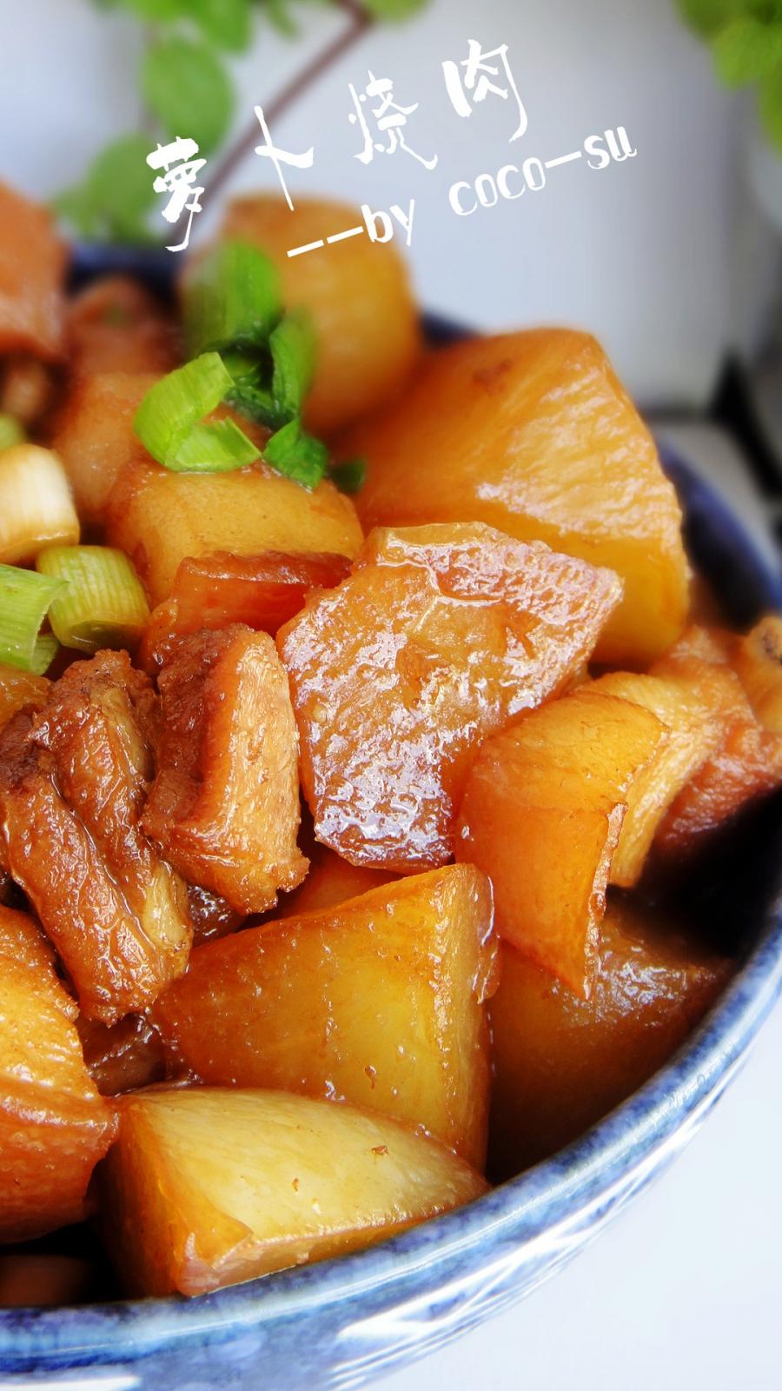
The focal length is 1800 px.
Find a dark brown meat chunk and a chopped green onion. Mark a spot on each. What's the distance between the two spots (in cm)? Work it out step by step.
Dark brown meat chunk: at (227, 768), depth: about 18.5 cm
Chopped green onion: at (187, 424), depth: about 21.3 cm
Gap across the image: about 4.0 cm
Depth gap = 21.3 - 18.5 = 2.8 cm
Straight-line distance = sqrt(gap across the image^2 + depth gap^2) = sqrt(4.0^2 + 2.8^2) = 4.9 cm
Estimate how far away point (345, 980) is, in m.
0.193
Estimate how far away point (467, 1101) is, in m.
0.197
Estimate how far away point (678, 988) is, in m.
0.204
